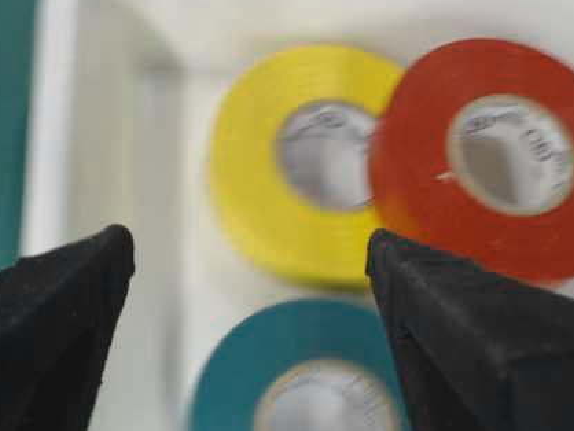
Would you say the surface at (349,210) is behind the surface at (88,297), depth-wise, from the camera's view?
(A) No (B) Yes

(B)

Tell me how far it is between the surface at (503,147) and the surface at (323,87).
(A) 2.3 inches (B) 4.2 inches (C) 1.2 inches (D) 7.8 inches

(A)

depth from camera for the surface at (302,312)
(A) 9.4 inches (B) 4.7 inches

(A)

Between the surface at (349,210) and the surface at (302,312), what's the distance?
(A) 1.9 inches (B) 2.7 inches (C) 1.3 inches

(C)

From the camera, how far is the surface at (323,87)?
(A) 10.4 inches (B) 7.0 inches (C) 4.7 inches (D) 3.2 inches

(A)

